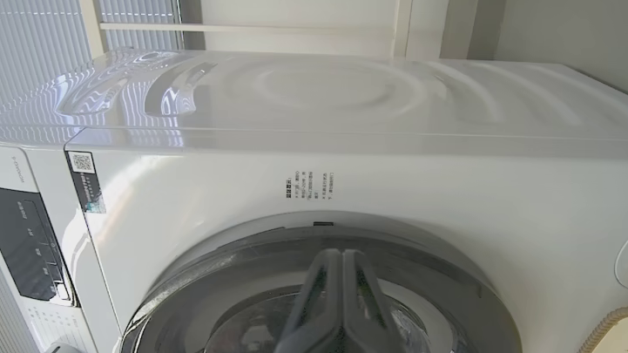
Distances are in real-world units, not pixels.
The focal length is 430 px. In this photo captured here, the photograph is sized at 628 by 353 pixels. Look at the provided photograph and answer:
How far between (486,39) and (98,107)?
87.1 centimetres

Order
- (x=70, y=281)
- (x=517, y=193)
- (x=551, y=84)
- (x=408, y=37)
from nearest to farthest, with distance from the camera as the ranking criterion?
(x=517, y=193)
(x=70, y=281)
(x=551, y=84)
(x=408, y=37)

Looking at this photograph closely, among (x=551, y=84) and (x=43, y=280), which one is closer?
(x=43, y=280)

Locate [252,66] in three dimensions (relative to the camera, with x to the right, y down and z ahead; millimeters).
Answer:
(-87, -158, 628)

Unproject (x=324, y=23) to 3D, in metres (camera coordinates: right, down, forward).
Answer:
(0.031, -0.400, 1.134)

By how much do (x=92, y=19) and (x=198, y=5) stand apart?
0.25 meters

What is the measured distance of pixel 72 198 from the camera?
0.42m

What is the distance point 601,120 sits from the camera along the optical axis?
466 mm

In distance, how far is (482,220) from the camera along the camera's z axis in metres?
0.41

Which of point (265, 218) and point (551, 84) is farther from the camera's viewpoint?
point (551, 84)

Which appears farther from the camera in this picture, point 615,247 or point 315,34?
point 315,34

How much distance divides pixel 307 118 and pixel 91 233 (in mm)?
249

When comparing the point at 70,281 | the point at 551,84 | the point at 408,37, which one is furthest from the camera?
the point at 408,37

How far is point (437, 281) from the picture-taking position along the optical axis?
39.1 centimetres

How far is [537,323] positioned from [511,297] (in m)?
0.06

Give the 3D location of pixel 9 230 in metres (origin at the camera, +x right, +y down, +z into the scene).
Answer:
(-0.316, 0.056, 0.447)

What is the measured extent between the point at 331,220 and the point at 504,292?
0.715ft

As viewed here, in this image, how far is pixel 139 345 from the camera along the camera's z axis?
0.44m

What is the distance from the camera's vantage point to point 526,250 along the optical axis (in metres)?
0.43

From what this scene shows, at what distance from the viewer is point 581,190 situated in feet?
1.30

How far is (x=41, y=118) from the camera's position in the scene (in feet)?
1.48

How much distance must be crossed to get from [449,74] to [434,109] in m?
0.17

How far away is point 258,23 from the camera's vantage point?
44.85 inches
